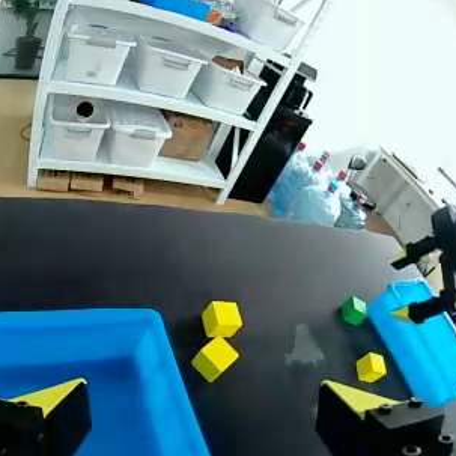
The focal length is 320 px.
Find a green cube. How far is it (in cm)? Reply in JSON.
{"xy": [354, 309], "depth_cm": 44.6}
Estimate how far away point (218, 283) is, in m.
0.407
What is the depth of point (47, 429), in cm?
7.3
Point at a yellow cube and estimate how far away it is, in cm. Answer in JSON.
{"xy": [215, 354], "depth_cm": 30.0}
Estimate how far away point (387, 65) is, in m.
2.010
